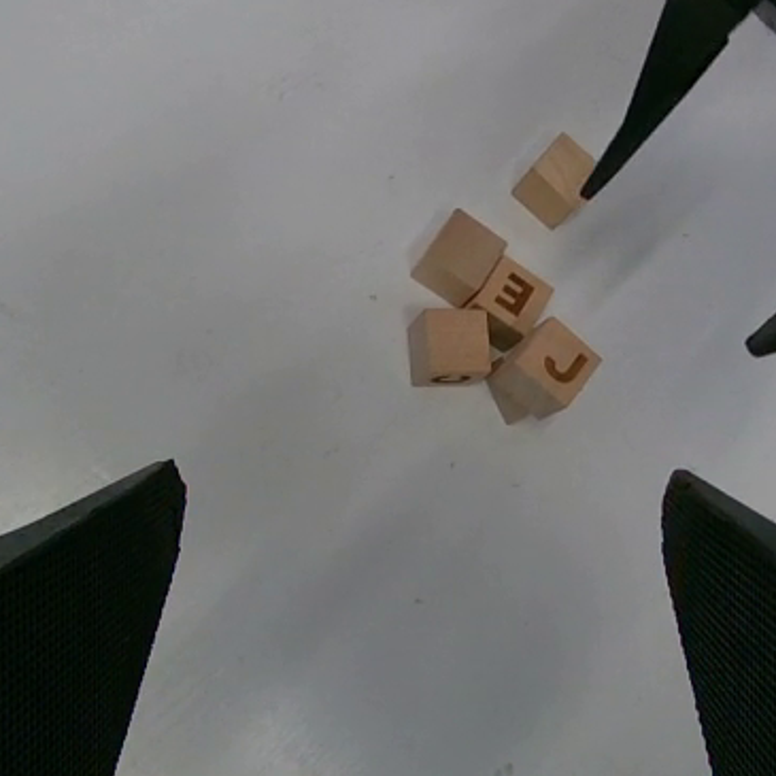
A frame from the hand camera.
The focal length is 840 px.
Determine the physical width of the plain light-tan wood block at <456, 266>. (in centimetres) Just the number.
3.0

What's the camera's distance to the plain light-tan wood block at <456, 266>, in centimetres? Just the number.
38.2

